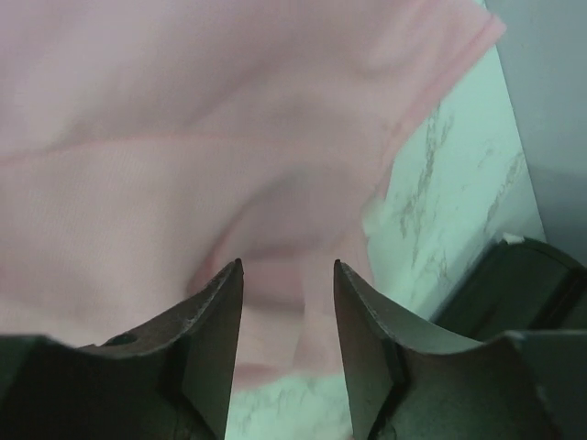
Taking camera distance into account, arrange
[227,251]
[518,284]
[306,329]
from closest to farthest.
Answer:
1. [227,251]
2. [306,329]
3. [518,284]

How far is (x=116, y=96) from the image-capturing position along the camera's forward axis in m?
0.12

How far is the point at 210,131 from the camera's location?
132 mm

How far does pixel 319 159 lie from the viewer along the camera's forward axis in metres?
0.16

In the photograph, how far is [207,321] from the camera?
88mm

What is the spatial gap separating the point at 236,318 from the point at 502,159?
0.771 feet

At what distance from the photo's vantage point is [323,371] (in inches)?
7.81

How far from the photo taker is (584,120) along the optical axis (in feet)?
0.72

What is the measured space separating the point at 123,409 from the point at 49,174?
0.297 ft

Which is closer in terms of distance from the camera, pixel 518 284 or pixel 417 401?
pixel 417 401

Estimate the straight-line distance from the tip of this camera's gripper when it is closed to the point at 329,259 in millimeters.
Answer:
32

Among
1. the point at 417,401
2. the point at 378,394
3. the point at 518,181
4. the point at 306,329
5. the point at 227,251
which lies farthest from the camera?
the point at 518,181

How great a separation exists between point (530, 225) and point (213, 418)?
1.088 feet

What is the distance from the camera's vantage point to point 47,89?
0.11m

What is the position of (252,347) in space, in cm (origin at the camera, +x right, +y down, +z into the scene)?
(-1.9, 6.1, 17.2)

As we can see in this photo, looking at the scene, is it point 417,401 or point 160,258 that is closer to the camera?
point 417,401

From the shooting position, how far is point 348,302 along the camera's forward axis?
11.4 centimetres

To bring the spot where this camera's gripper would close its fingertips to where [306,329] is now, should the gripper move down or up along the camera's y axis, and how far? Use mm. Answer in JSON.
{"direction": "down", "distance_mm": 34}

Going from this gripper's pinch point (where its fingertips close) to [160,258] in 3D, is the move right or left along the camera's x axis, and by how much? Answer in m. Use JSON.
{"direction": "left", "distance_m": 0.048}

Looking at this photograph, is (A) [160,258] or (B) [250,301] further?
(B) [250,301]

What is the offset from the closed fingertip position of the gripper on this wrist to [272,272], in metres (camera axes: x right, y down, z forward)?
(-0.007, 0.003, 0.015)

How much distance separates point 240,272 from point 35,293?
0.07m

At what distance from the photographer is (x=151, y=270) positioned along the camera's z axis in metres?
0.14

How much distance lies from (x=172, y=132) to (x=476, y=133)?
0.20m

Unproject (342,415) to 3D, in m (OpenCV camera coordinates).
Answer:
(0.036, 0.140, 0.256)

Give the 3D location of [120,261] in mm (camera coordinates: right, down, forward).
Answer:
(-62, 15, 129)

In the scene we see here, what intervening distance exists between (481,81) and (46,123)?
23.3cm
